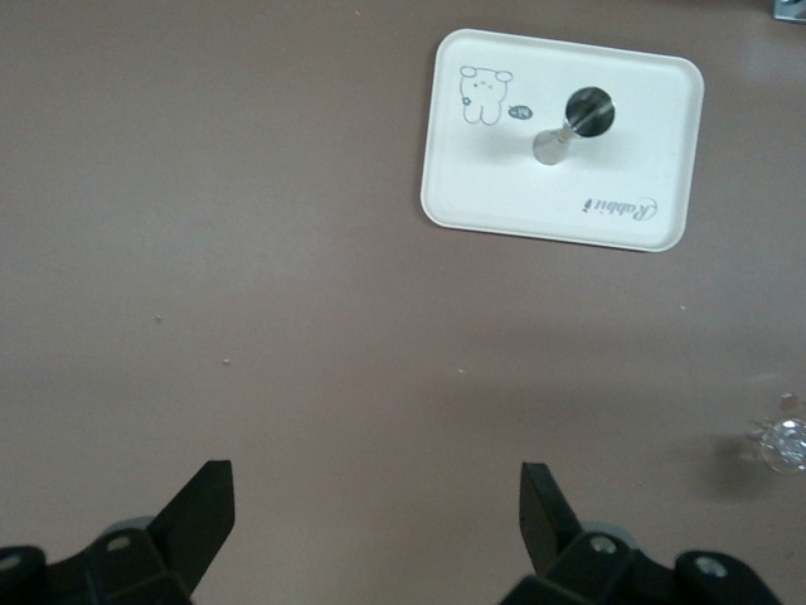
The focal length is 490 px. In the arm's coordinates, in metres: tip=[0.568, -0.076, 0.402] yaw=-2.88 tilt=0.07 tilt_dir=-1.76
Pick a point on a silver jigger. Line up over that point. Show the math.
Silver jigger: at (588, 110)
Spot straight below the gripper: (387, 354)
Error right in the picture ≈ 0.190 m
Error up in the picture ≈ 0.234 m
Picture right, in the arm's axes = (cos(yaw), sin(yaw)) = (cos(-2.88), sin(-2.88)) = (-0.966, -0.259)
Picture up, in the arm's axes = (-sin(yaw), cos(yaw)) = (0.259, -0.966)
Move = error right · picture right + error up · picture up = 0.190 · (-0.966, -0.259) + 0.234 · (0.259, -0.966) = (-0.123, -0.275) m
New position = tip + move = (0.568, -0.076) + (-0.123, -0.275) = (0.445, -0.351) m
Length of the move = √((-0.123)² + (-0.275)²) = 0.301 m
Lined up before moving (within 0.02 m)? 0.301 ≥ 0.02, so no
